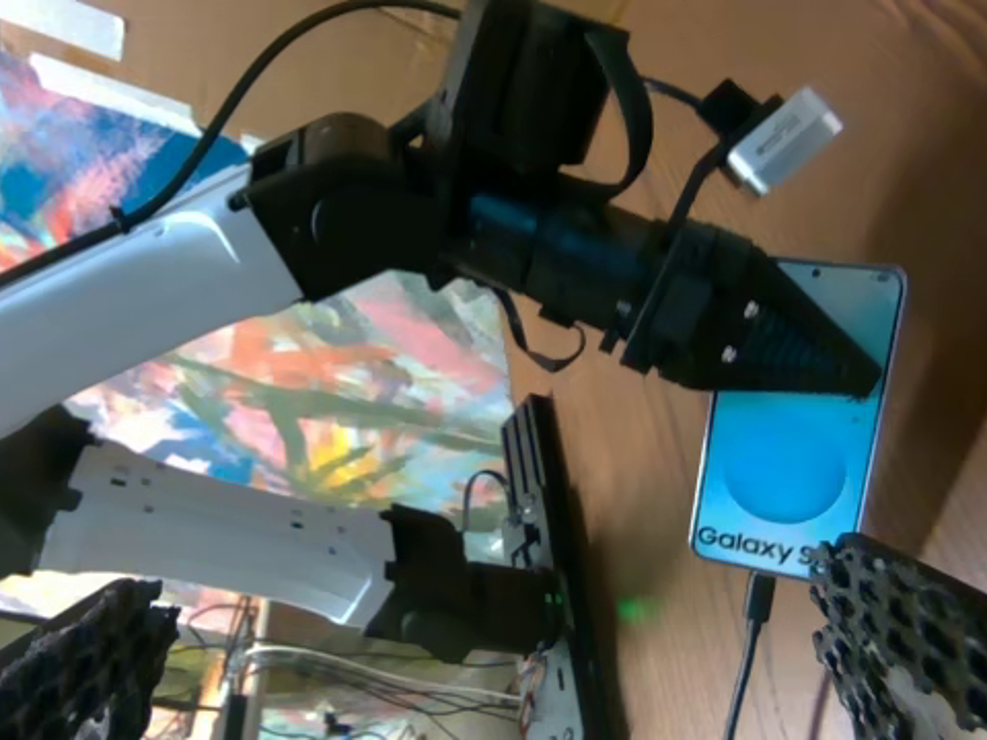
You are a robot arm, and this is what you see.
Operator: Is the phone located at <788, 440> less than 53 centimeters away from the gripper tips or not? Yes or no?
Robot: Yes.
